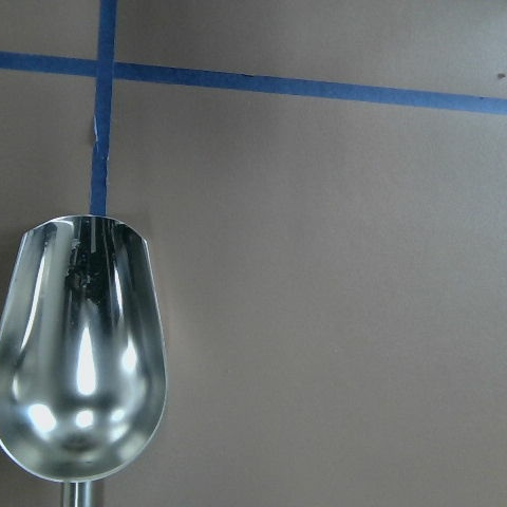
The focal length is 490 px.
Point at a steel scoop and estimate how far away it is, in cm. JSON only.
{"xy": [79, 337], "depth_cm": 28.3}
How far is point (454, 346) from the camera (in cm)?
33.5
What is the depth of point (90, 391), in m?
0.282
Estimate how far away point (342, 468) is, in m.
0.332
